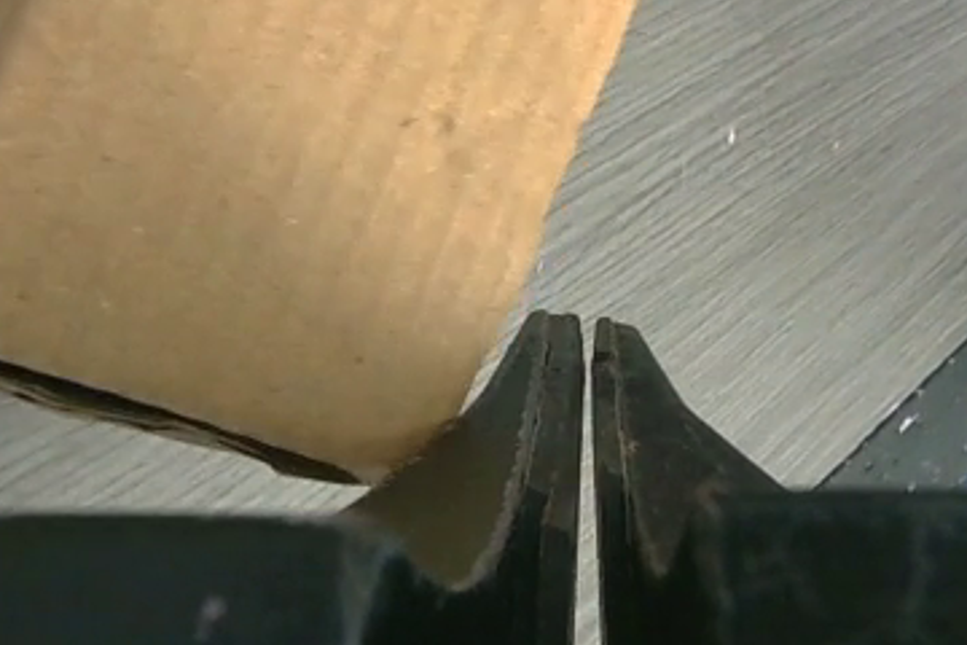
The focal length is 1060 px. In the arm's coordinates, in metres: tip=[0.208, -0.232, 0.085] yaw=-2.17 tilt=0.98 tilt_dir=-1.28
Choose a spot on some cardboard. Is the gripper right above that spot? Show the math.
Cardboard: pixel (178, 95)
Spot straight below the gripper: (321, 257)
Offset right in the picture ≈ -0.060 m
Offset up in the picture ≈ 0.038 m
Picture right, in the arm's axes = (cos(yaw), sin(yaw)) = (cos(-2.17), sin(-2.17)) = (-0.564, -0.826)
Picture up, in the arm's axes = (-sin(yaw), cos(yaw)) = (0.826, -0.564)
Move = offset right * picture right + offset up * picture up = -0.060 * (-0.564, -0.826) + 0.038 * (0.826, -0.564) = (0.065, 0.028) m
New position = tip + move = (0.208, -0.232) + (0.065, 0.028) = (0.273, -0.204) m
Distance to move = sqrt(0.065^2 + 0.028^2) = 0.071 m
Lined up (within 0.02 m)? 0.071 >= 0.02, so no
